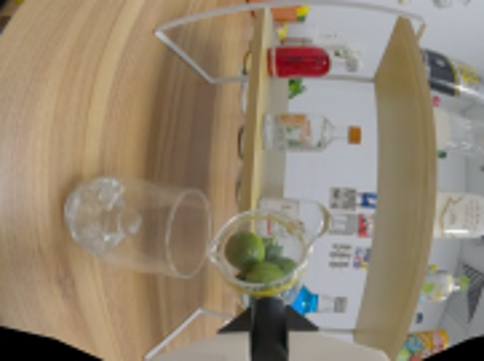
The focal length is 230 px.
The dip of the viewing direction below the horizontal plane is 18°.
